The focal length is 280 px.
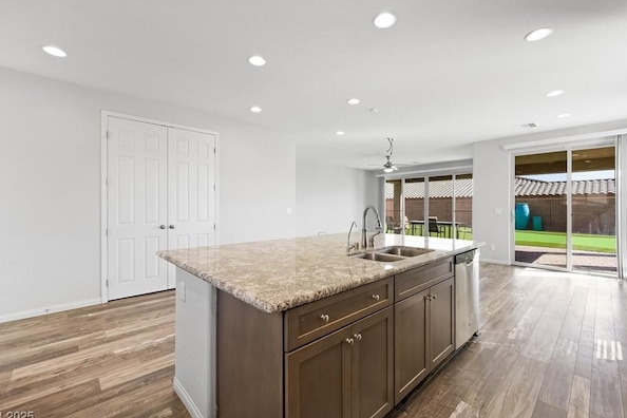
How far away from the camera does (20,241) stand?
295 cm

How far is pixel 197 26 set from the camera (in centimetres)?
217

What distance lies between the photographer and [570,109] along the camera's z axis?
3.99 m

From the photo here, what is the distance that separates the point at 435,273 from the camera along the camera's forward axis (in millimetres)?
1973

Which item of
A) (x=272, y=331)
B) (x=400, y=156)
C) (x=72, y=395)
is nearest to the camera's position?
(x=272, y=331)

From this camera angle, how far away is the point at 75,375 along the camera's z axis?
6.60 ft

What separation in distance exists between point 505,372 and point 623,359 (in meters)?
1.05

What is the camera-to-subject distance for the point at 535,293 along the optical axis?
388cm

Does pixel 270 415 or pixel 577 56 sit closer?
pixel 270 415

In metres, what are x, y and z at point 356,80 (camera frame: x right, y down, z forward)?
(0.47, -1.43, 3.11)

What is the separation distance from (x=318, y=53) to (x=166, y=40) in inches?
51.3

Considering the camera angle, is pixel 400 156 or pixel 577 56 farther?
pixel 400 156

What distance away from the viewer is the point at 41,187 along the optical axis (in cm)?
304

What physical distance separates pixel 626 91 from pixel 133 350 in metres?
5.89

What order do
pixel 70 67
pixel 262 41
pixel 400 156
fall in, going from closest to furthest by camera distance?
pixel 262 41 → pixel 70 67 → pixel 400 156

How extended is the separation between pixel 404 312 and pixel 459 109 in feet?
11.3

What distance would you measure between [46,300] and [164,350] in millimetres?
1859

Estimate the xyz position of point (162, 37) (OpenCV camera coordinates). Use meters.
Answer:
(-1.26, -1.43, 2.31)

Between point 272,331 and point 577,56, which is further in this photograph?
point 577,56

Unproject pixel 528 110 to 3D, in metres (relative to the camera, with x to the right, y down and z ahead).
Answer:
(3.07, -1.41, 4.02)

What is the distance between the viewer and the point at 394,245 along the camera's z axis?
2445 millimetres

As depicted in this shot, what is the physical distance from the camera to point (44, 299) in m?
3.09

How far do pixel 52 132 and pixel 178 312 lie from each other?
286 centimetres
